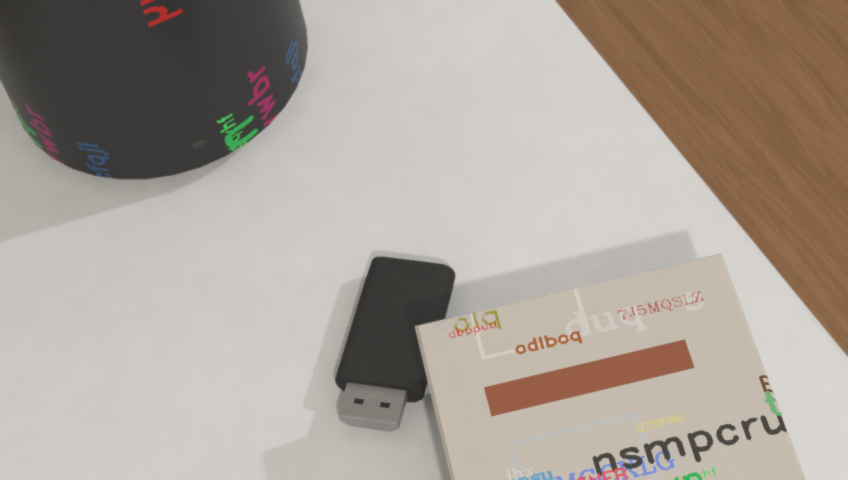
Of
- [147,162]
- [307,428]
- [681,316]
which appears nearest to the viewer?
[681,316]

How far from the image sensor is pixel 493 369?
38.9cm

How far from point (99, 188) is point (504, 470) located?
15.0 cm

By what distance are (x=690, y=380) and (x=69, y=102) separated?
0.164 meters

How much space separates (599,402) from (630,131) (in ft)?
0.327

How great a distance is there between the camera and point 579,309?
1.296 feet

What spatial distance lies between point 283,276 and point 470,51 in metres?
0.082

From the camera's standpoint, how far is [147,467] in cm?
41.9

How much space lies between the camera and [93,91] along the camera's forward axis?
43.5cm

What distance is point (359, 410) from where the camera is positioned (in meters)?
0.414

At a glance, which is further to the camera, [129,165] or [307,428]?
[129,165]

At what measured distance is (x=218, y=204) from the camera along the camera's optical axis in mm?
462

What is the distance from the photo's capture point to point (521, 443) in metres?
0.378

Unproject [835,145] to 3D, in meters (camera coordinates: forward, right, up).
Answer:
(1.438, 0.322, 0.074)

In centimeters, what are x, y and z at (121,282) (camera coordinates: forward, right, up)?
(45.1, -7.4, -1.0)

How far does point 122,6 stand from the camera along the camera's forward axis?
1.354ft

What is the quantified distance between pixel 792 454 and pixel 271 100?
0.166 metres

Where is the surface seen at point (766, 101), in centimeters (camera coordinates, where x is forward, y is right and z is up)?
(147.2, 27.5, 11.1)

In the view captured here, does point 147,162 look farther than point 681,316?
Yes

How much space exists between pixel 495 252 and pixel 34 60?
11.8 cm

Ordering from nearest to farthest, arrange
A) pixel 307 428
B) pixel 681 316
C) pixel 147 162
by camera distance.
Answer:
pixel 681 316
pixel 307 428
pixel 147 162

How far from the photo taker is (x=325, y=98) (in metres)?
0.478

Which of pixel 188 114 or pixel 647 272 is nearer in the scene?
pixel 647 272
